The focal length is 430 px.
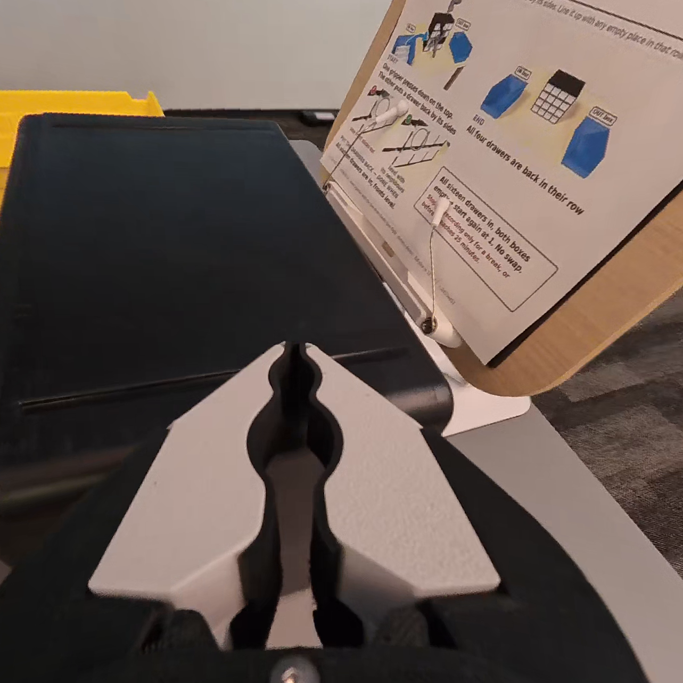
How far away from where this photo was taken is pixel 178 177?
0.234m

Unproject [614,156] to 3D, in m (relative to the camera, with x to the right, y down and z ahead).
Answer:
(0.136, -0.091, 0.247)

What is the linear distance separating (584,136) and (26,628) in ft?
1.010

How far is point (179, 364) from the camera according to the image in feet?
0.465

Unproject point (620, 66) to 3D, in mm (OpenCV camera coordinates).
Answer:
(139, -136, 251)

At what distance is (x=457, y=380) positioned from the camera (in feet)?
1.519

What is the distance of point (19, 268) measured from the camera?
6.31 inches

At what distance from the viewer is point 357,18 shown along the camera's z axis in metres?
2.867

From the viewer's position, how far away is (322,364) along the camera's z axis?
0.119 metres

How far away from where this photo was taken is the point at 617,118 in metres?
0.249

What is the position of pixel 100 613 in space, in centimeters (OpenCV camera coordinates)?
(-3.5, 3.9, 5.4)

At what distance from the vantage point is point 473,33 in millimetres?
328

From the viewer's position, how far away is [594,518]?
37.9 cm
